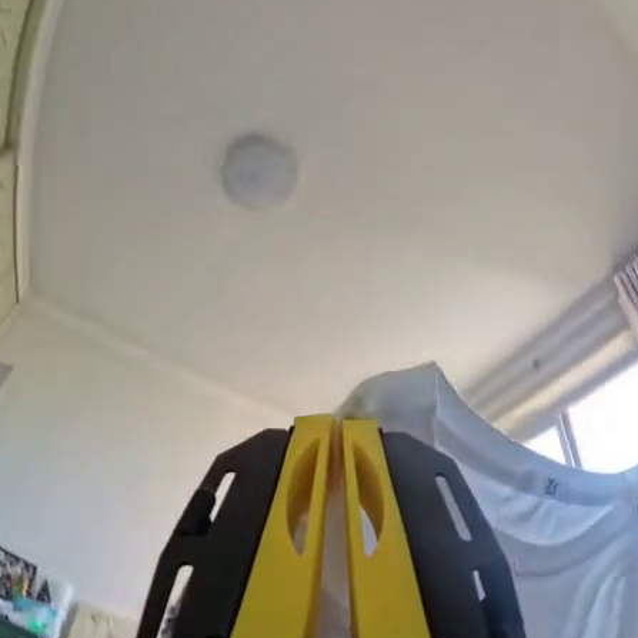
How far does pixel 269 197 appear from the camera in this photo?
226.7 cm

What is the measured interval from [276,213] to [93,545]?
232.3cm

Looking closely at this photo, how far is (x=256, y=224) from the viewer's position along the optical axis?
2.38 metres

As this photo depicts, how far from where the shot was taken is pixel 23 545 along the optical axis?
1777 millimetres

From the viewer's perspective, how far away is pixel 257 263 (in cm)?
255.0

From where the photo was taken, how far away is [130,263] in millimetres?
2667

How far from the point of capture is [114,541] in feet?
6.89

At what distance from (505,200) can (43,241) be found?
3.08 m

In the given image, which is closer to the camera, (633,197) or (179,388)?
(633,197)

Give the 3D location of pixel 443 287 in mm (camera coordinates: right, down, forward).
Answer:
(773, -214, 2464)

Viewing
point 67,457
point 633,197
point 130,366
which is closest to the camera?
point 633,197

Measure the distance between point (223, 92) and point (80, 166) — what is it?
1.04m

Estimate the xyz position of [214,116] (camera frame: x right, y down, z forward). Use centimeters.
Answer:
(-54.2, -108.2, 198.3)

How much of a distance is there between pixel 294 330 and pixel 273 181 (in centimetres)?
107.3

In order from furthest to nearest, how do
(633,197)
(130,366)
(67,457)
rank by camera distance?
1. (130,366)
2. (67,457)
3. (633,197)

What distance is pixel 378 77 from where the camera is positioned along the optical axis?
1767 millimetres

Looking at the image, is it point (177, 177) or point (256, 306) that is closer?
point (177, 177)

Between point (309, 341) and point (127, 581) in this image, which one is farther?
point (309, 341)

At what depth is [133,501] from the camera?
7.693 ft

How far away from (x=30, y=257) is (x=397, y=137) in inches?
107.59

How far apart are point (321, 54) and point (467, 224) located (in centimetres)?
117.5

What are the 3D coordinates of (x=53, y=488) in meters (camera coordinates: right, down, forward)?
(-1.766, 1.013, 2.129)

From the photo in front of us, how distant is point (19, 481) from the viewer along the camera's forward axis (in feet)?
6.69
